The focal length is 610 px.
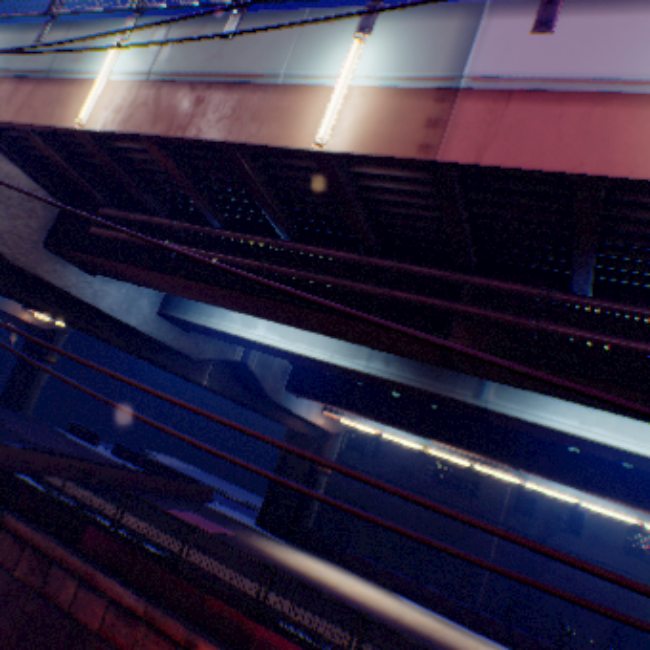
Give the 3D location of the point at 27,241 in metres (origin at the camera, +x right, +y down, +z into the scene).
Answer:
(-7.61, -2.14, 14.54)

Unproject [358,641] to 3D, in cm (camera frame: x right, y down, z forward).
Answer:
(62, 724, 1497)

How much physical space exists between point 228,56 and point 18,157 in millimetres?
6835

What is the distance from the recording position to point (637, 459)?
605 inches

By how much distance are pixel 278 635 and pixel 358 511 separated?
13.9 meters

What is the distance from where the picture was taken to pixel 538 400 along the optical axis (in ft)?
50.8

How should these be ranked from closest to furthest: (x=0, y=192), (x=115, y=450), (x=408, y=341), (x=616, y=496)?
(x=408, y=341) → (x=0, y=192) → (x=616, y=496) → (x=115, y=450)

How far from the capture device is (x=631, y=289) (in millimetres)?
10283

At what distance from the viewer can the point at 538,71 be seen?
803 centimetres

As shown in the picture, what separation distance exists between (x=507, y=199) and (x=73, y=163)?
9.44m

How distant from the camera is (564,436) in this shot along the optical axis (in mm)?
15794

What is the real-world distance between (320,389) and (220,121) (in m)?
20.7

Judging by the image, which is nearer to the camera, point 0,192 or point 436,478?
point 0,192

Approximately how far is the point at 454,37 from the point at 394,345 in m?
5.84

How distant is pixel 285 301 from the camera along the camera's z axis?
12.2 metres

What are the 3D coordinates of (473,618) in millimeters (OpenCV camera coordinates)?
(7249, 14945, 34237)

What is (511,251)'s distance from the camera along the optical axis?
406 inches

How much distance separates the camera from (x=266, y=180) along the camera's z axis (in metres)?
11.0

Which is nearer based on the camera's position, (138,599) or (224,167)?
(224,167)

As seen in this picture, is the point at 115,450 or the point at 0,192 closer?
the point at 0,192

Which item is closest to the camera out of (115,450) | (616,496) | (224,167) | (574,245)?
(574,245)

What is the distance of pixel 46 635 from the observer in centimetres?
1703

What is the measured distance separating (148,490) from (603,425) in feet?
86.7
